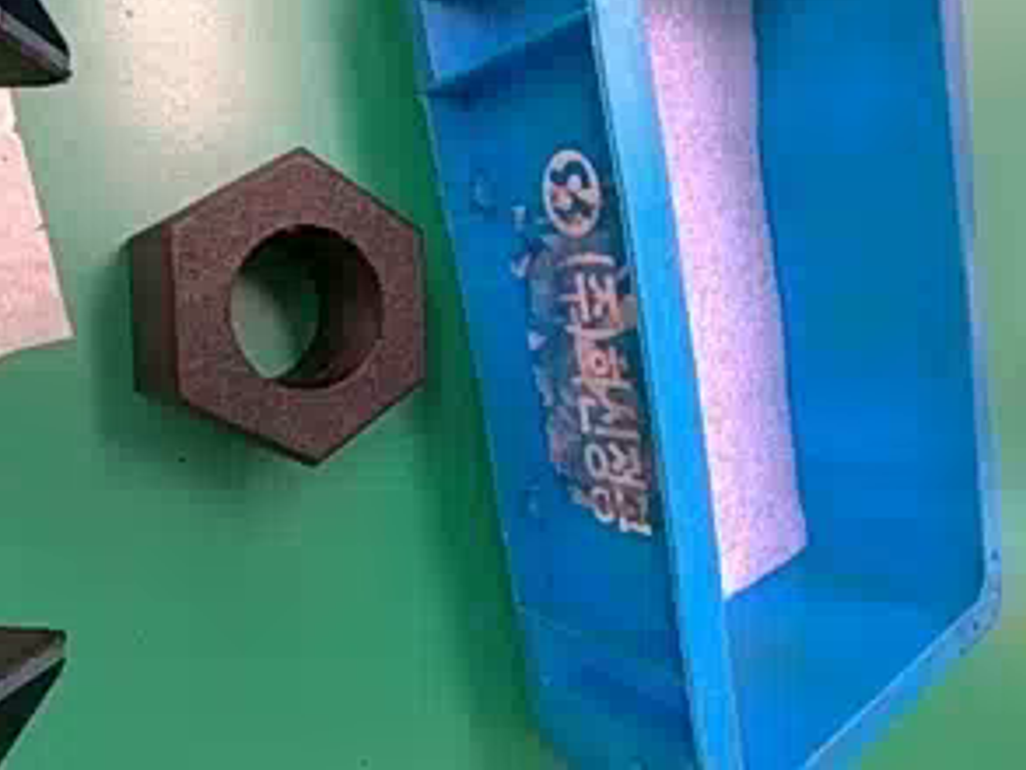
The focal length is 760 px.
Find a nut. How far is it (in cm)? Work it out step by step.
Position in the image: (295, 204)
Opposite edges: (134, 308), (421, 308)
Apparent span = 421 - 134 = 287 px
True span ≈ 9.1 cm
Distance from the camera = focal length * true span / apparent span = 760 * 9.1 / 287 = 24.1 cm
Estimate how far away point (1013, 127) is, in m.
0.631
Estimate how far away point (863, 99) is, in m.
0.367
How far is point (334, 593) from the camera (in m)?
0.295
